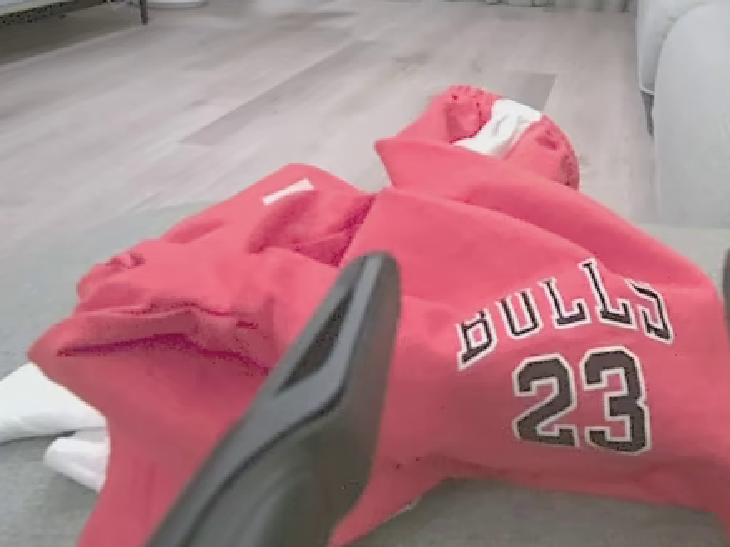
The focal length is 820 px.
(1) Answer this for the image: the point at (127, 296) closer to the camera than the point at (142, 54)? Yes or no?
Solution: Yes
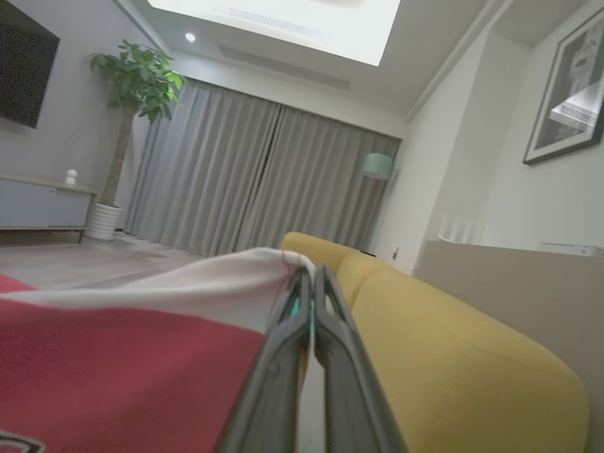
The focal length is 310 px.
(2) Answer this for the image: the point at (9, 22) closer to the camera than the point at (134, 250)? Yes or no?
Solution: Yes
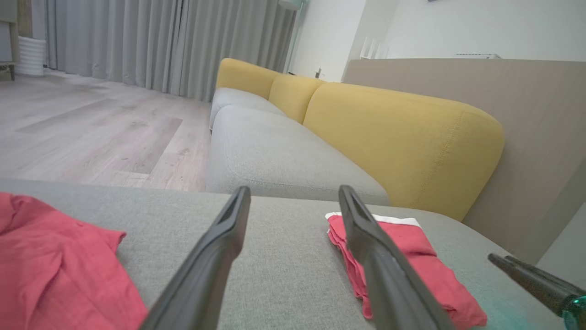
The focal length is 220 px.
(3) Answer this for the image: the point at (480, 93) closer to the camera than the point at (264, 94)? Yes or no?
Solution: Yes
